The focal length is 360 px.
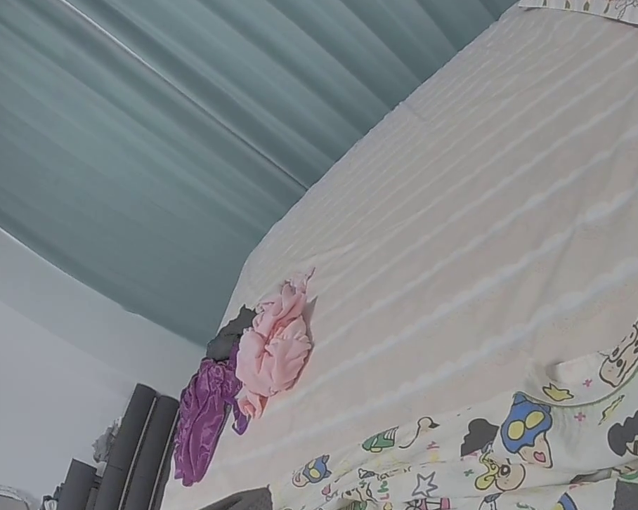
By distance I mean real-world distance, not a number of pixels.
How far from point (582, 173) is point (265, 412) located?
635 millimetres

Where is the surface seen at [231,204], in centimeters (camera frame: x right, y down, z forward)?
(-47.6, -27.1, 204.0)

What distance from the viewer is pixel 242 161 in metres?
1.868

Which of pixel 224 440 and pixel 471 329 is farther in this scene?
pixel 224 440

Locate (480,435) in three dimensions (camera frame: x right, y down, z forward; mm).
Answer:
(123, 143, 246)

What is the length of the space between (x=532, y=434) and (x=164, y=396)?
108.54 inches

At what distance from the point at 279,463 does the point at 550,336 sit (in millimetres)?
443

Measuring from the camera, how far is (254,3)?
1410mm

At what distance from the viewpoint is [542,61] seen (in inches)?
22.07

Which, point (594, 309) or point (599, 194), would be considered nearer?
point (594, 309)

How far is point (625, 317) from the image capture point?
202 millimetres

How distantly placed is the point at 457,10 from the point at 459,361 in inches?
59.34

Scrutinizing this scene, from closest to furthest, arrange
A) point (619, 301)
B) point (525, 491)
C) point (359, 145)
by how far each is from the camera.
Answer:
point (525, 491), point (619, 301), point (359, 145)

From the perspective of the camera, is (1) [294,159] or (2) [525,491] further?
(1) [294,159]

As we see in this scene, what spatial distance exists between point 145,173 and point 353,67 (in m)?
1.219

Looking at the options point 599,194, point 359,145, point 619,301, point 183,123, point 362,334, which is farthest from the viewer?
point 183,123

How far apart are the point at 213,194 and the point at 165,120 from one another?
0.453 meters

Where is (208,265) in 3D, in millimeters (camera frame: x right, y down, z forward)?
(-699, 58, 2358)

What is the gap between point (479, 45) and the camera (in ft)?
3.162

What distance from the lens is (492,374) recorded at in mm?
282

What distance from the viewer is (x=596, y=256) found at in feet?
0.831

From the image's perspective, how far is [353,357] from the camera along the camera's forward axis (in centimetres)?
49.5

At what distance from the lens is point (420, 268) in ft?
1.583
